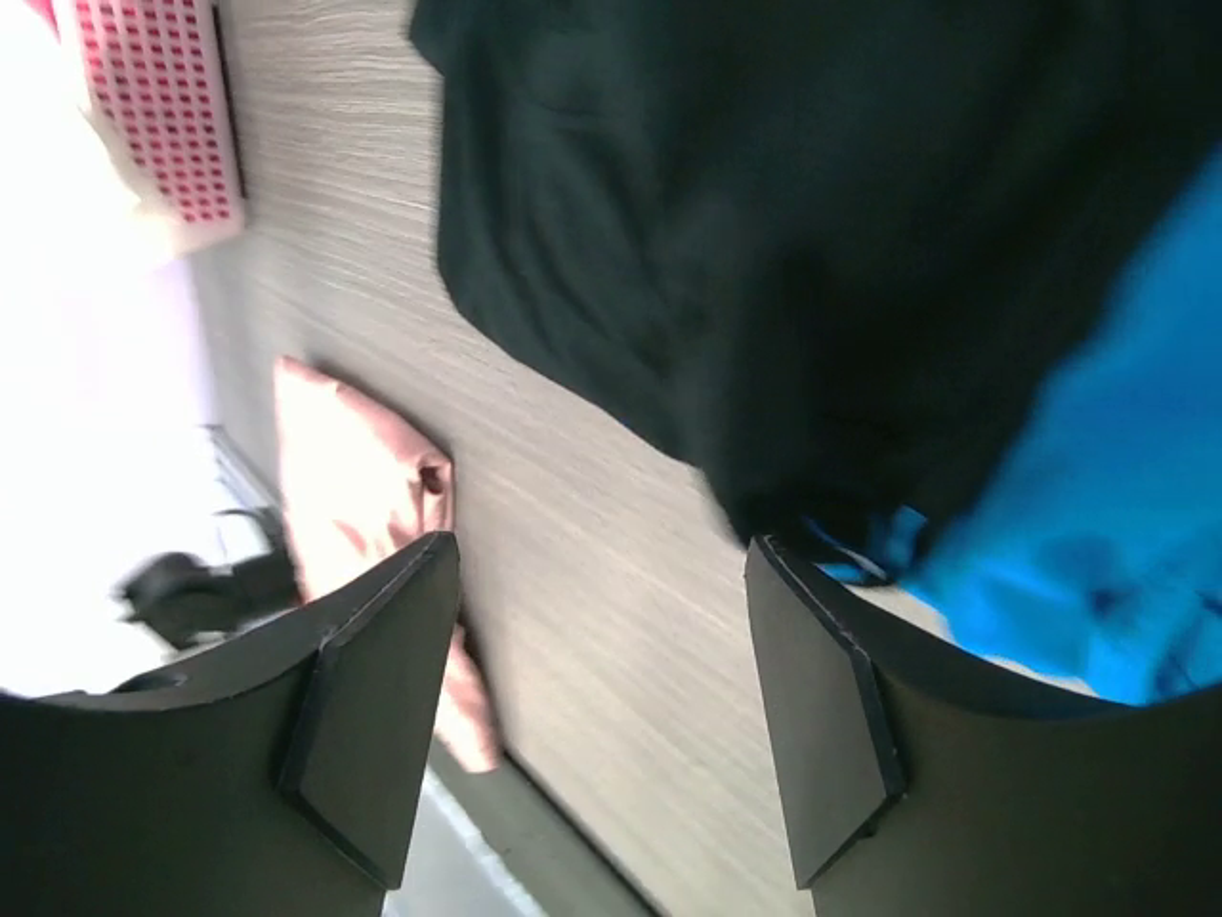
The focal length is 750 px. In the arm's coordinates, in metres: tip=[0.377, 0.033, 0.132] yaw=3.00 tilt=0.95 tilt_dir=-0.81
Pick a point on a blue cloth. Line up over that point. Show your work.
Blue cloth: pixel (1083, 564)
Spot straight below the gripper: (719, 501)
Gap right in the picture ≈ 0.067 m
Gap up in the picture ≈ -0.001 m
Picture right, in the arm's axes = (cos(yaw), sin(yaw)) = (cos(3.00), sin(3.00)) = (-0.990, 0.141)
Picture up, in the arm's axes = (-sin(yaw), cos(yaw)) = (-0.141, -0.990)
Move = gap right × picture right + gap up × picture up = 0.067 × (-0.990, 0.141) + (-0.001) × (-0.141, -0.990) = (-0.066, 0.010) m
New position = tip + move = (0.377, 0.033) + (-0.066, 0.010) = (0.311, 0.043) m
Distance to move = √((-0.066)² + 0.010²) = 0.067 m
Lined up to begin with (within 0.02 m)? 0.067 ≥ 0.02, so no
